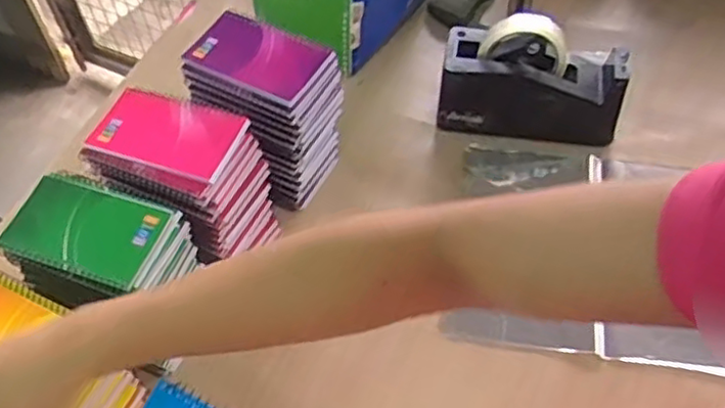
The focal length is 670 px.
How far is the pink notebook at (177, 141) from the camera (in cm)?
61.5
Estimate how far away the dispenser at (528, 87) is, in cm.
74.8
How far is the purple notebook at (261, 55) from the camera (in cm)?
65.2
